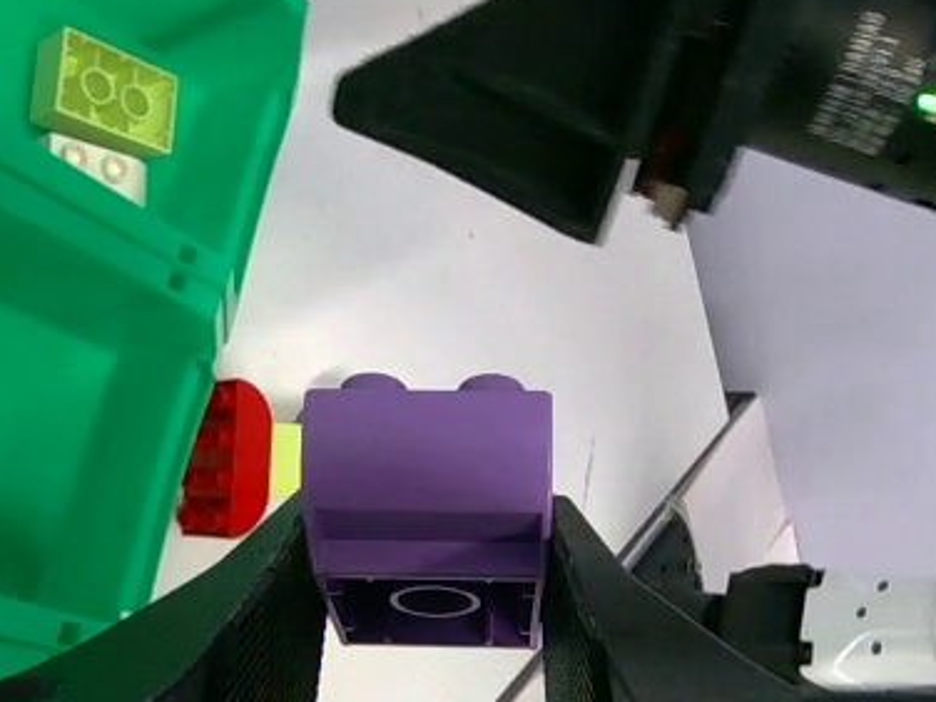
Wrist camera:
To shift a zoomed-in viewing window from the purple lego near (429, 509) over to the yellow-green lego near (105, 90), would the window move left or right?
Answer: left
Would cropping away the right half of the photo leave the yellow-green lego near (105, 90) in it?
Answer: yes
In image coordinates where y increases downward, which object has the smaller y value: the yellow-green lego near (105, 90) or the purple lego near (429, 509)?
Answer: the yellow-green lego
